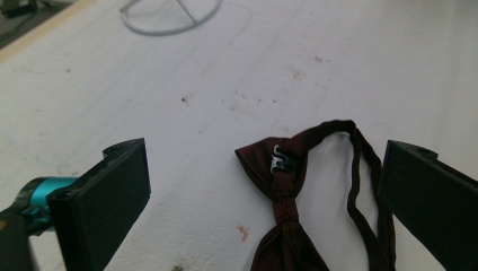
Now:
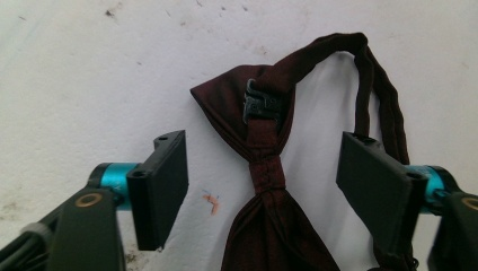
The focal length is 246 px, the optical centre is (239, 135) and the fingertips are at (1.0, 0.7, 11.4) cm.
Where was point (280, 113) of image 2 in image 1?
[296, 169]
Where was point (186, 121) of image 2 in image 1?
[229, 172]
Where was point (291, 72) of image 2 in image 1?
[304, 143]
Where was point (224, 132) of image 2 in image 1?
[257, 180]
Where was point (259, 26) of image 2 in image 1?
[284, 113]
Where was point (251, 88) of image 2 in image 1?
[277, 151]
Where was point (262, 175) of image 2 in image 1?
[281, 210]
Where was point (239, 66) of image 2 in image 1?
[269, 137]
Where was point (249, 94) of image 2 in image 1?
[275, 155]
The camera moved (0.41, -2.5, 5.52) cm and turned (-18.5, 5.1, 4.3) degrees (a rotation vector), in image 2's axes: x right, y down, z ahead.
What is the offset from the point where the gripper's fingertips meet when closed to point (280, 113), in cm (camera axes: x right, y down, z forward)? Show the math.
In image 1: (296, 169)
Lens distortion: small
With the camera's turn undone = (296, 169) rotated by (18.5, -5.1, -4.3) degrees = (273, 85)
Disparity in y = 85 − 113 = -28 px
Pixels from centre = 85 − 135 = -50 px
Depth = (focal length × move down − pixels from centre × move ahead) / disparity = (246 × (-2.5) − (-50) × 5.52) / (-28) = (-615 − (-276)) / (-28) = -339 / (-28) = 12.1 cm
Right of the camera = (x − centre x) × depth / focal length = (280 − 239) × 12.1 / 246 = 2.0 cm
Down from the camera = (y − centre y) × depth / focal length = (113 − 135) × 12.1 / 246 = -1.1 cm
Offset = (right, down, depth) − fingertips = (2.0, -1.1, 12.1) − (1.0, 0.7, 11.4) = (1.0, -1.8, 0.7) cm
Would closing now pinch that exact spot? maybe
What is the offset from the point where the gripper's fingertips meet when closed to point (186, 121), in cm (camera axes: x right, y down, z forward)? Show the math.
In image 1: (229, 172)
Lens distortion: small
With the camera's turn undone = (229, 172) rotated by (18.5, -5.1, -4.3) degrees = (207, 93)
Disparity in y = 93 − 121 = -28 px
Pixels from centre = 93 − 135 = -42 px
Depth = (focal length × move down − pixels from centre × move ahead) / disparity = (246 × (-2.5) − (-42) × 5.52) / (-28) = (-615 − (-231.84)) / (-28) = -383.16 / (-28) = 13.7 cm
Right of the camera = (x − centre x) × depth / focal length = (186 − 239) × 13.7 / 246 = -3.0 cm
Down from the camera = (y − centre y) × depth / focal length = (121 − 135) × 13.7 / 246 = -0.8 cm
Offset = (right, down, depth) − fingertips = (-3.0, -0.8, 13.7) − (1.0, 0.7, 11.4) = (-4.0, -1.5, 2.3) cm
Would closing now pinch that exact spot? no
